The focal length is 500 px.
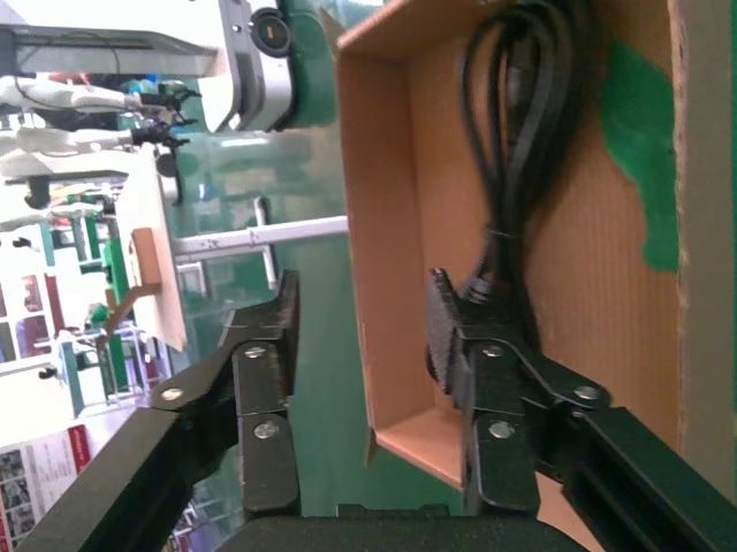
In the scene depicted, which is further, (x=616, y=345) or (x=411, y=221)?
(x=411, y=221)

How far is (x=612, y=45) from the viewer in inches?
7.77

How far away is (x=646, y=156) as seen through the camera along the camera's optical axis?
196 mm

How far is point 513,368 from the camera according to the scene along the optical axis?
0.387 ft

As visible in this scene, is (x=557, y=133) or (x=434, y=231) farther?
(x=434, y=231)

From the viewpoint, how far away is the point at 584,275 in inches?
8.91

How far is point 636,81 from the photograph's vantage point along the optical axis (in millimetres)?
193

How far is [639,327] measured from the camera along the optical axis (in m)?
0.21

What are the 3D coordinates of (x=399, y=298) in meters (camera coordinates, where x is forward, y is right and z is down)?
(0.322, 0.019, 0.014)

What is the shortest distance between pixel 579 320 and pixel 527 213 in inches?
2.13

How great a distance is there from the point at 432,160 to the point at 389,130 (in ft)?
0.11

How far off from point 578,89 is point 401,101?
0.12m

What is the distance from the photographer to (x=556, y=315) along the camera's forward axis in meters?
0.24

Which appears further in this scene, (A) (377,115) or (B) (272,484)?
(A) (377,115)

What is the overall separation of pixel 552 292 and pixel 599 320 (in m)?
0.03

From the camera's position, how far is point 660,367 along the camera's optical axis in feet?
0.68

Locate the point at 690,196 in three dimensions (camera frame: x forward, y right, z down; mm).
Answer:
(160, 98, -25)

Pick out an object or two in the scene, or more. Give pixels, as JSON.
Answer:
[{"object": "wall", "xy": [385, 207]}]
